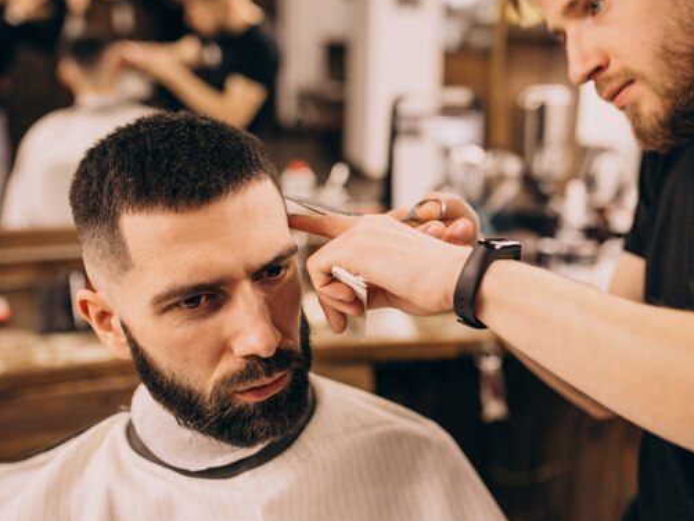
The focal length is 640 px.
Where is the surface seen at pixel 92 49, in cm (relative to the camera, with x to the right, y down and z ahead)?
(-104, -86, 262)

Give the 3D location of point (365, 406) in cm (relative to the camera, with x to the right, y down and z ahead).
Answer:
(4, 30, 132)

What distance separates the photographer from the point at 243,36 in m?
2.90

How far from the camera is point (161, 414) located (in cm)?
115

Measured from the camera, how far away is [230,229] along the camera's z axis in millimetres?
1031

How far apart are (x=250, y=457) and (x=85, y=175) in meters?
0.58

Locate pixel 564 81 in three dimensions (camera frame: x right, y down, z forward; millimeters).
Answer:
(1670, -1377, 4841)

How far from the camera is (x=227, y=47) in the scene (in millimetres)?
2901

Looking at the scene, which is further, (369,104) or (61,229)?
(369,104)

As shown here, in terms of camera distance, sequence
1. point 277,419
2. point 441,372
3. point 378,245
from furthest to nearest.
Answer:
point 441,372
point 277,419
point 378,245

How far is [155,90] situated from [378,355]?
1570 mm

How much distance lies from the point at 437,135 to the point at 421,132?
22 centimetres

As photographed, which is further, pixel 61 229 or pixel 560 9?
pixel 61 229

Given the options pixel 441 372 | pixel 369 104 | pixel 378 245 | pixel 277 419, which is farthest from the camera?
pixel 369 104

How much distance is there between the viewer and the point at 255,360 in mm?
1046

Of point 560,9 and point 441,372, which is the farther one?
point 441,372

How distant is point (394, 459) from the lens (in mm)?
1257

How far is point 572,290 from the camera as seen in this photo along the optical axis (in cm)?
77

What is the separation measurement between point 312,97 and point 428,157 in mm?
1537

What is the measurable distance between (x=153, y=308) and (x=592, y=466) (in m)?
2.05

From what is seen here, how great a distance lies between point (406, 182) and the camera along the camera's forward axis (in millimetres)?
2824

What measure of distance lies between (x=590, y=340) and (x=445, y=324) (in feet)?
5.16

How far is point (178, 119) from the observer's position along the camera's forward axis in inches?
43.2
